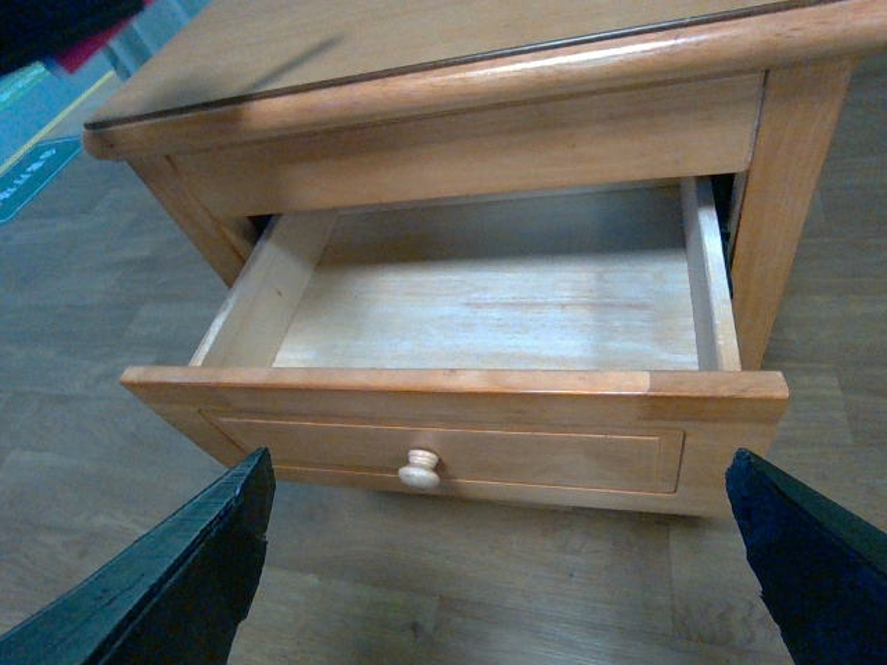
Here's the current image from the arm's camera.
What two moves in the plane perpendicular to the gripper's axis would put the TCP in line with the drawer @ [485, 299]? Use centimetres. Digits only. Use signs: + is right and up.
(2.5, -13.2)
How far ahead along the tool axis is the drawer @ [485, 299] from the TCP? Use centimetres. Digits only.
33.9
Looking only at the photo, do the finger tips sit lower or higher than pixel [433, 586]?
higher
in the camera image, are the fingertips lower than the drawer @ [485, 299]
yes
